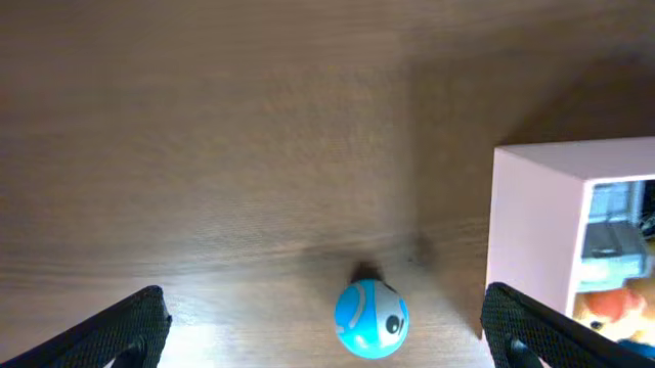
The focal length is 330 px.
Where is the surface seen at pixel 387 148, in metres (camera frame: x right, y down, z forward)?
(0.047, -0.029, 0.270)

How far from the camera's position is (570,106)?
253 mm

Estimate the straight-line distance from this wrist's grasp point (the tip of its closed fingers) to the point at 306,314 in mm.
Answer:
236

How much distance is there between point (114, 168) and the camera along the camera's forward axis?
0.28m

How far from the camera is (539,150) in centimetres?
23.6

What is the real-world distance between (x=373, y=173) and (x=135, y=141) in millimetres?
201

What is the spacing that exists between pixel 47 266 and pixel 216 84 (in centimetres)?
24.4

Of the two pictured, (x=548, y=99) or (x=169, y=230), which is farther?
(x=169, y=230)

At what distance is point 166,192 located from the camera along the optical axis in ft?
0.95

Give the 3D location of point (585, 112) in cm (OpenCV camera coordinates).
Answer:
(19.8, -5.6, 25.4)

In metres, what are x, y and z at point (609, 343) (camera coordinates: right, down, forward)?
(0.051, 0.029, 0.060)

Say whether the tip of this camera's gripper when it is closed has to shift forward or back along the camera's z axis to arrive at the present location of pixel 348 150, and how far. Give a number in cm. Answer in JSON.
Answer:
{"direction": "forward", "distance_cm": 17.7}

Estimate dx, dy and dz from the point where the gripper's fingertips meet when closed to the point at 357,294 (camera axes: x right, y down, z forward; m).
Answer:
(0.023, 0.053, 0.167)

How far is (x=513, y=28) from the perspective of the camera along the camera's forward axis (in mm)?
242

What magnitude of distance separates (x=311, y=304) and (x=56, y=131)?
0.879 ft

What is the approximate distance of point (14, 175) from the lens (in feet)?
0.95

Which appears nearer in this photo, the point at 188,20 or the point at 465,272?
the point at 188,20

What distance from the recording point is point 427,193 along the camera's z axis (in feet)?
0.91

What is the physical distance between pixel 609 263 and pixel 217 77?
29.9 cm

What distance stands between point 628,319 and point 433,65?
0.760ft

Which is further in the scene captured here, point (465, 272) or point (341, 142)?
point (465, 272)

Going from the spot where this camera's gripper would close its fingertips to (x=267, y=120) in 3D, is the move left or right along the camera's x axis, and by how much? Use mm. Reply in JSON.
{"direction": "left", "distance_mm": 49}

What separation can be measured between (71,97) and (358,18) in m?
0.24

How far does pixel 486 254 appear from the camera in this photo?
288 mm

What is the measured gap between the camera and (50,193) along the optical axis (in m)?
0.29
